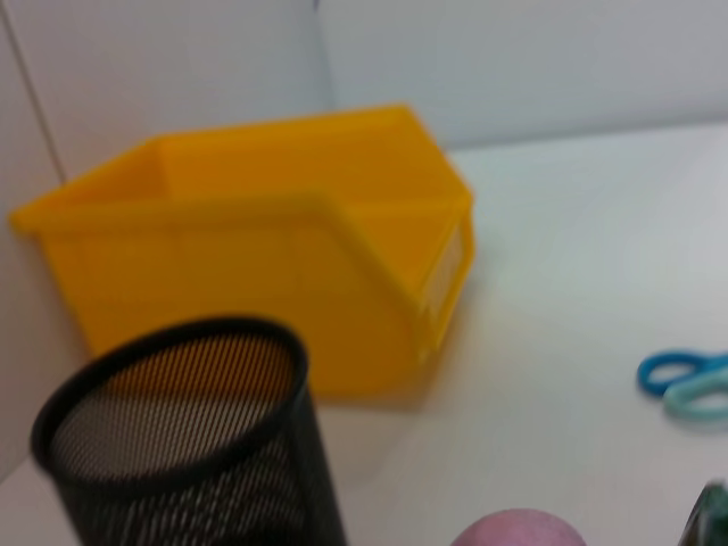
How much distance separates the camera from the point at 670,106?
2.164 ft

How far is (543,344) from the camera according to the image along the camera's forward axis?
0.379 m

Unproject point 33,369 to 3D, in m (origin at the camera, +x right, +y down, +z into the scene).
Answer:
(-0.177, 0.051, 0.384)

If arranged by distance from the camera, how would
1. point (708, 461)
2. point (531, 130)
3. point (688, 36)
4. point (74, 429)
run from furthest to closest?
point (531, 130), point (688, 36), point (708, 461), point (74, 429)

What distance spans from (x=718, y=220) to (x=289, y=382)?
1.194 feet

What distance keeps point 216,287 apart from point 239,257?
0.97 inches

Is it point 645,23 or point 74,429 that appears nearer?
point 74,429

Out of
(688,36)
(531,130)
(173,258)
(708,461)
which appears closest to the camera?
(708,461)

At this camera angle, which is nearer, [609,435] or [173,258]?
[609,435]

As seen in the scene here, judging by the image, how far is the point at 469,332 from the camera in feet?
1.329

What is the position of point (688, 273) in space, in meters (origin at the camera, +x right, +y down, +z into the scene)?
(0.197, -0.001, 0.414)

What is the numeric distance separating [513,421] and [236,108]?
373 mm

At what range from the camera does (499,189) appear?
0.603 metres

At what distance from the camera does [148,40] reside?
0.479 meters

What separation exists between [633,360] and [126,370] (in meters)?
0.244

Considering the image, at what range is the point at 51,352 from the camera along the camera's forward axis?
0.395 meters

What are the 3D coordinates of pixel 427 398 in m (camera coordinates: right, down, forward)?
(0.036, 0.063, 0.357)

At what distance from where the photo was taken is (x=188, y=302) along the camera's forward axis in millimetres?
363

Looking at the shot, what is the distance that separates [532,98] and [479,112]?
0.055 metres

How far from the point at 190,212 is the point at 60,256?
0.093m

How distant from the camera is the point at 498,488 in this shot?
11.44 inches

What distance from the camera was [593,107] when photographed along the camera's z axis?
68.1 centimetres
